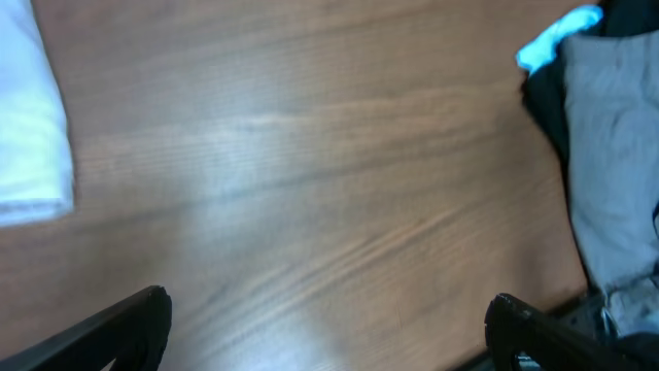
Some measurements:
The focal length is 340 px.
Q1. If I'm looking through this camera, how far away is the black garment at (545, 98)? A rough figure will do.
A1. about 0.53m

Q2. Using depth, how far is the black garment at (545, 98) from pixel (304, 225)? A rough figure will do.
A2. about 0.44m

Q3. Could you estimate how far pixel (227, 62) is from the camera? A rough figure will do.
A3. about 0.35m

Q4. Kindly provide the distance between pixel (227, 62) and pixel (22, 206). A rough figure will do.
A4. about 0.22m

Q5. closer one? pixel (558, 299) / pixel (22, 206)
A5. pixel (22, 206)

Q6. Which one is deeper in the image, pixel (105, 98) or pixel (304, 225)?
A6. pixel (304, 225)

Q7. Along the viewing direction, how far away is pixel (388, 318)? A rough figure will do.
A7. about 0.41m

